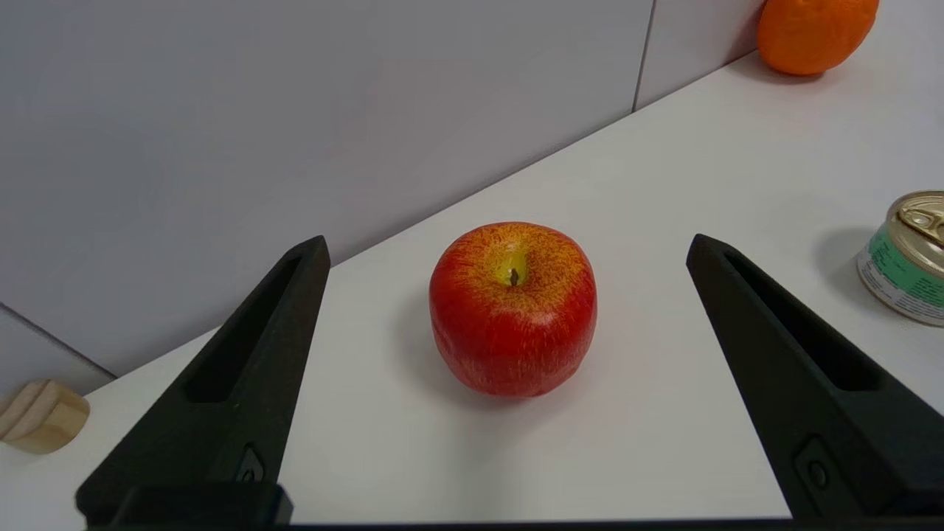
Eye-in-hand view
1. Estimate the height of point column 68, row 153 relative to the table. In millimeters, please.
Its height is 127 mm.
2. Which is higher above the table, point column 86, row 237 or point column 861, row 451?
Point column 861, row 451 is higher.
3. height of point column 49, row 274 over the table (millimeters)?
It's 78 mm up.
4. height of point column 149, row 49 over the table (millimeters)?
Its height is 154 mm.
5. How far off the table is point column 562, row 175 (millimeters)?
It's 0 mm up.
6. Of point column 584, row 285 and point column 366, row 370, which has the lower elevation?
It's point column 366, row 370.
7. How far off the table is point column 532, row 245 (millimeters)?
It's 68 mm up.
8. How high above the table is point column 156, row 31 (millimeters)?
Its height is 160 mm.
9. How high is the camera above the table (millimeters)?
It's 231 mm up.
